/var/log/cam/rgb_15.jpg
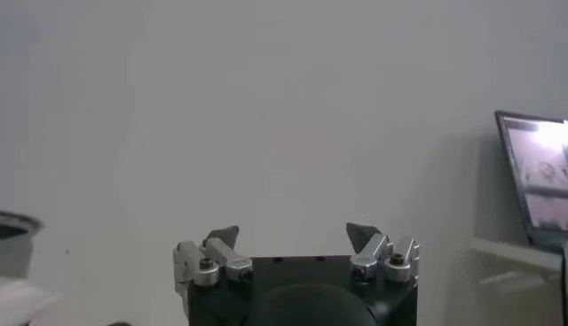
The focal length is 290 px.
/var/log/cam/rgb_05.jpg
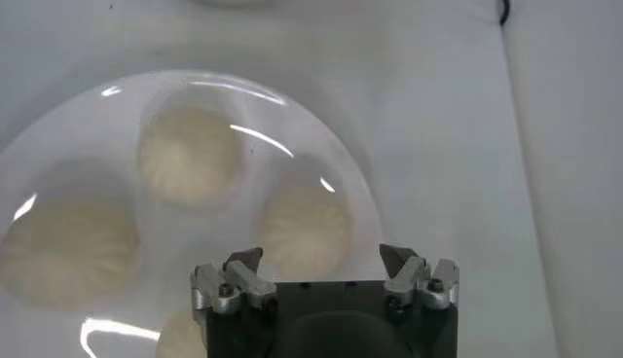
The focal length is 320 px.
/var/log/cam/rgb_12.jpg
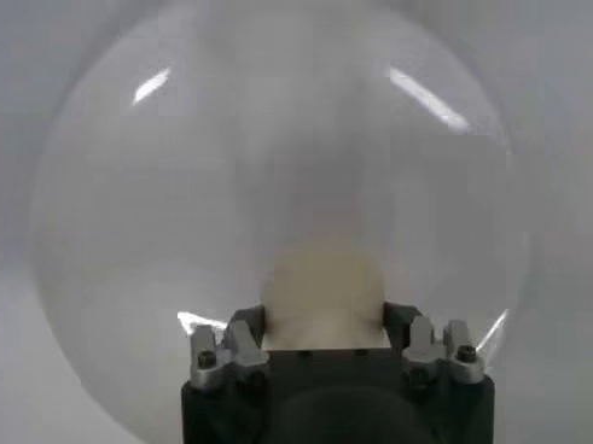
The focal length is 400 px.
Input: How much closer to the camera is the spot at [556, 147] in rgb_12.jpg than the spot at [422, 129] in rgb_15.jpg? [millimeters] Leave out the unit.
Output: 315
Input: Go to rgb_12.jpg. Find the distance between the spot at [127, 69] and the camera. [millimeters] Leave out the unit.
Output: 261
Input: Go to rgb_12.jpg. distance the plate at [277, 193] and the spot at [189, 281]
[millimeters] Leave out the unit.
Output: 84
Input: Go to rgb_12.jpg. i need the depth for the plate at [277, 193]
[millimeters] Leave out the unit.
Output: 277
